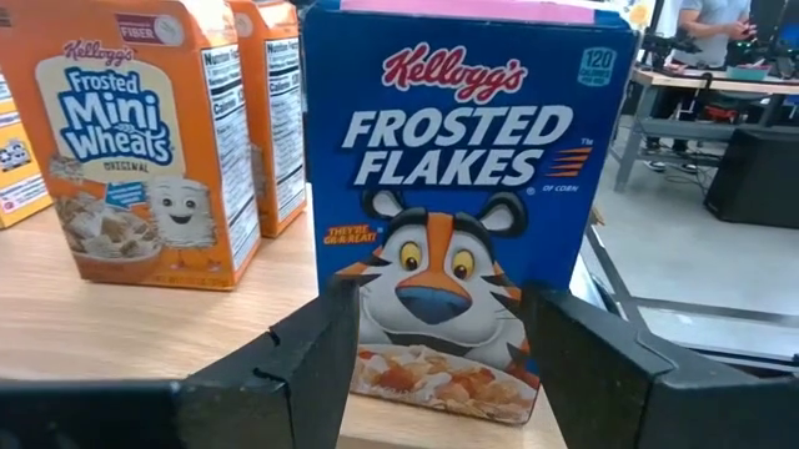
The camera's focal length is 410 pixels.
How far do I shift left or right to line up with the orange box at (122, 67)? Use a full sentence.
Centering the tool tip on the orange box at (122, 67) calls for a sideways translation of 115 mm to the left.

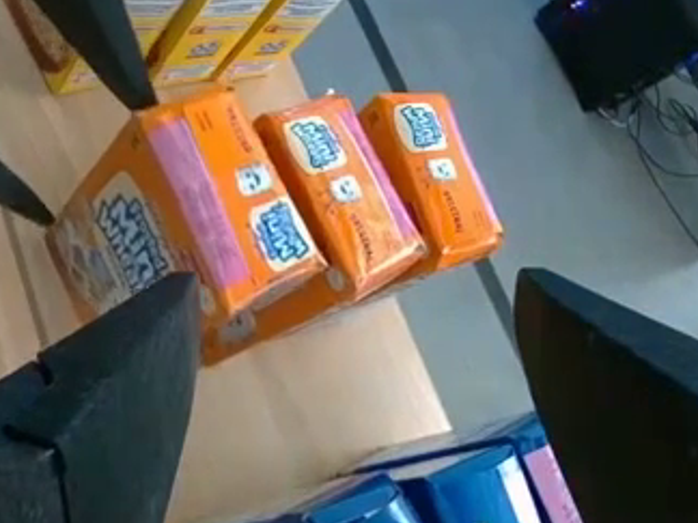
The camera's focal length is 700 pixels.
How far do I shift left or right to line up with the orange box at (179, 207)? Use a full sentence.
Centering the tool tip on the orange box at (179, 207) calls for a sideways translation of 48 mm to the left.

